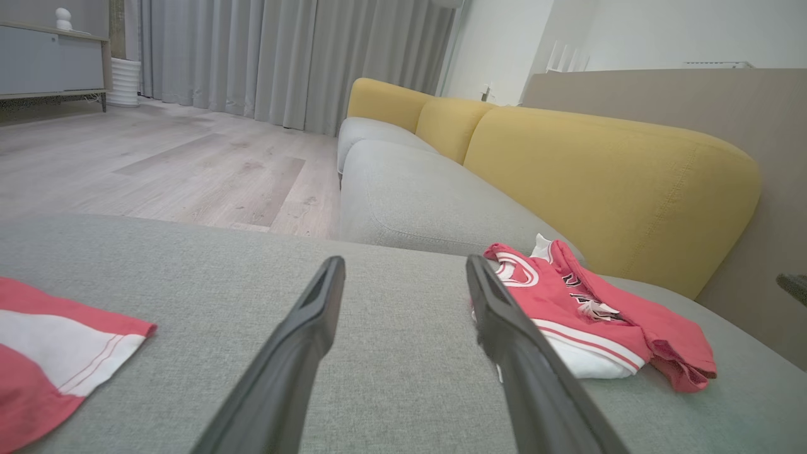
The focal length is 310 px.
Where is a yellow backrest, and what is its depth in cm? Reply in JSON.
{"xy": [643, 188], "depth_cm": 68.7}
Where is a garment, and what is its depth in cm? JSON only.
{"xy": [609, 330], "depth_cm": 28.4}
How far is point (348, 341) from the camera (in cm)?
23.9
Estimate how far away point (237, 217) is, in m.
1.19
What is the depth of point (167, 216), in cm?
106.2
